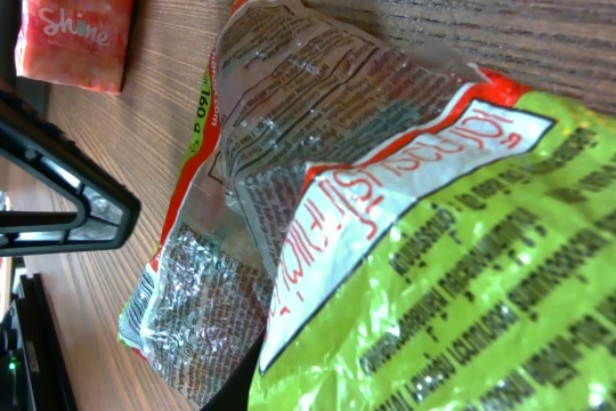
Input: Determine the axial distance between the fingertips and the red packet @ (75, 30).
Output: The red packet @ (75, 30): 14.6 centimeters.
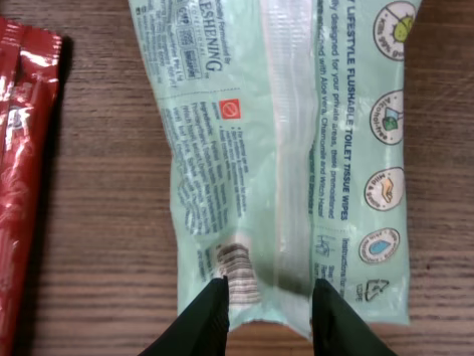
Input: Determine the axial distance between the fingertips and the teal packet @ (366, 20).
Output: The teal packet @ (366, 20): 2.3 centimeters.
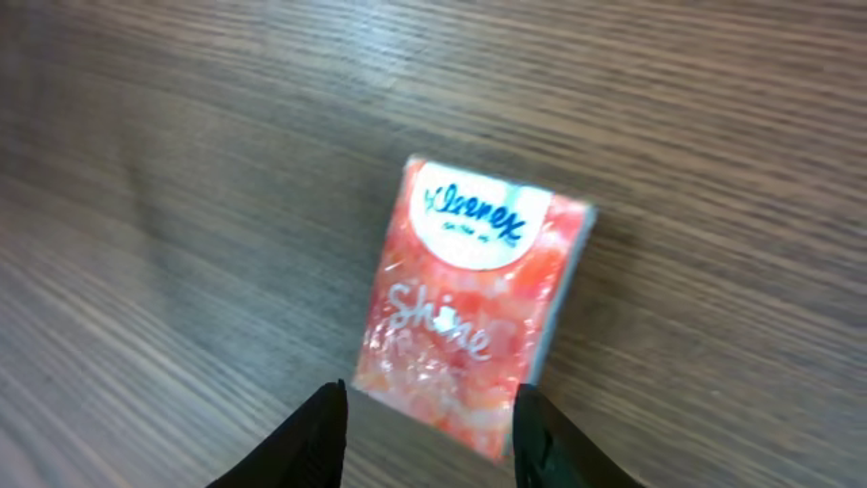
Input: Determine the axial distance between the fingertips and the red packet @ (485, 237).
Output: The red packet @ (485, 237): 3.3 centimeters.
